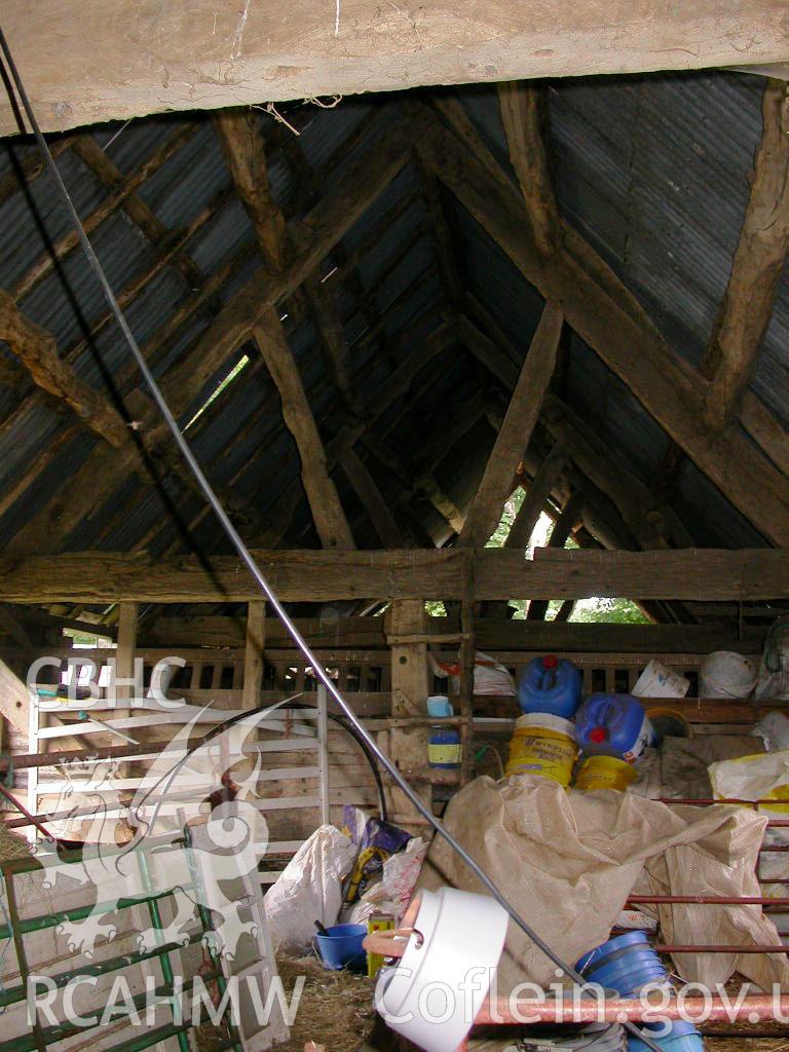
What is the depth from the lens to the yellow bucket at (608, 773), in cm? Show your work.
Opposite edges: (575, 773), (636, 773)
Physical span across the line of sight ≈ 35.2 cm
Span in the image = 636 - 575 = 61 px
Focal length ≈ 980 px
Depth = focal length × physical span / span in the image = 980 × 35.2 / 61 = 565.5 cm
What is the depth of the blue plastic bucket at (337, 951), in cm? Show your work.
Opposite edges: (314, 948), (364, 948)
Physical span across the line of sight ≈ 24.5 cm
Span in the image = 364 - 314 = 50 px
Depth = focal length × physical span / span in the image = 980 × 24.5 / 50 = 480.2 cm
